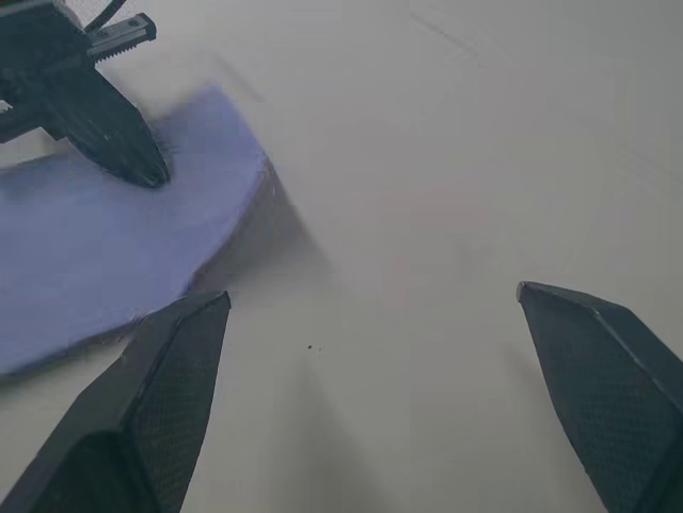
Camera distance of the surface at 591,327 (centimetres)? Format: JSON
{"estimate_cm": 7.4}

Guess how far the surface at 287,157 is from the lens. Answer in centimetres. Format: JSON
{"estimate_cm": 19.9}

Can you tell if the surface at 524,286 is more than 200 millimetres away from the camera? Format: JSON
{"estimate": false}

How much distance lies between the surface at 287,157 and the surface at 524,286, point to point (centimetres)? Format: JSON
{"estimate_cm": 13.2}

